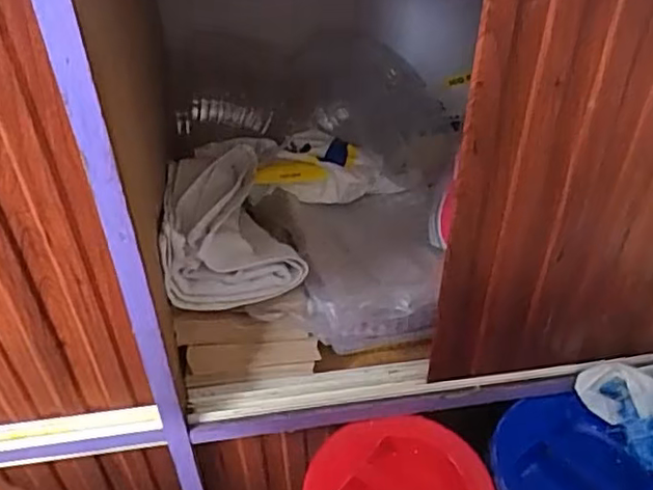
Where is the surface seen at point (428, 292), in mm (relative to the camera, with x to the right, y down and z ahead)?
(89, 41, 581)

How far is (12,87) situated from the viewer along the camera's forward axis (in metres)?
0.379

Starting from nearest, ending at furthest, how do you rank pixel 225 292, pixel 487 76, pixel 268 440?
pixel 487 76, pixel 225 292, pixel 268 440

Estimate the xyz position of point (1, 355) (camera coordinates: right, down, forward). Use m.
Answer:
(-0.256, 0.087, 0.522)

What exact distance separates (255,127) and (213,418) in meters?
0.309

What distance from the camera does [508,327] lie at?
0.578 meters

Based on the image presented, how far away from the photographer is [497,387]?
61.7cm

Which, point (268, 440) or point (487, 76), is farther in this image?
point (268, 440)

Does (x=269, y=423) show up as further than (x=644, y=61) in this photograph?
Yes

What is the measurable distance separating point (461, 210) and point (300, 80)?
39.4 centimetres

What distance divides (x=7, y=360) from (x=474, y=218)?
383mm

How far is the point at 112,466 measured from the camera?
606 millimetres

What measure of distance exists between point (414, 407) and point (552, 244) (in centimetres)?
20.0

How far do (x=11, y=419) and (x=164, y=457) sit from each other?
0.444 feet

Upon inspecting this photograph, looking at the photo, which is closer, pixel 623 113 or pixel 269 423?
pixel 623 113

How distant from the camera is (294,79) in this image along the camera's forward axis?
0.811 m

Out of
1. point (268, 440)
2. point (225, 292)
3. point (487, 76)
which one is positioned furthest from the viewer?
point (268, 440)

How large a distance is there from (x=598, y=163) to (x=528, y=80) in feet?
0.324

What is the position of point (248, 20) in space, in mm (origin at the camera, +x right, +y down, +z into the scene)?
(-83, -239, 704)

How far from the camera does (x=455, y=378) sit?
609 mm

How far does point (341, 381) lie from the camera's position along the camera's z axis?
61.3cm

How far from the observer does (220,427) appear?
0.587m

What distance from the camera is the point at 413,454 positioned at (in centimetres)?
58.8
